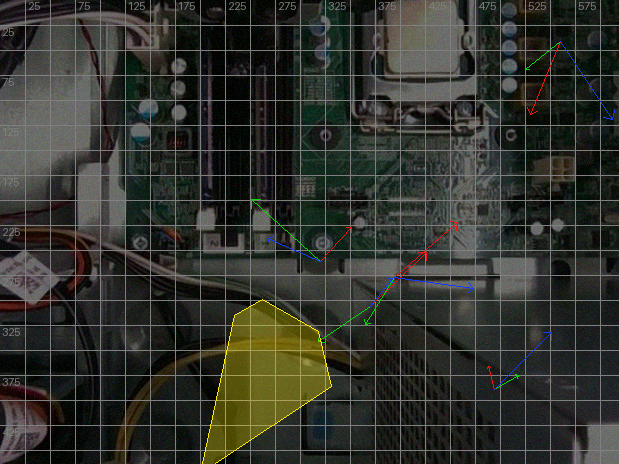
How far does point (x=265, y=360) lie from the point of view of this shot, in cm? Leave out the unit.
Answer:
20
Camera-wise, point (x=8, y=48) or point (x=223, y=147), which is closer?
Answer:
point (x=8, y=48)
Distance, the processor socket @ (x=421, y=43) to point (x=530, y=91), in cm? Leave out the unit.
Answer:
5
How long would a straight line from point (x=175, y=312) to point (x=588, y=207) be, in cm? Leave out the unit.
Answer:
17
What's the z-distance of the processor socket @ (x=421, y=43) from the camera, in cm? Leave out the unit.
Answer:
19
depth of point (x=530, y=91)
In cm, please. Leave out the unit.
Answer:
19
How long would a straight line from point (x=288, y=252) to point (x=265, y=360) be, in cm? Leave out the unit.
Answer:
5
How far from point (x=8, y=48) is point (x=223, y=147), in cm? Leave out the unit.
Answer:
7
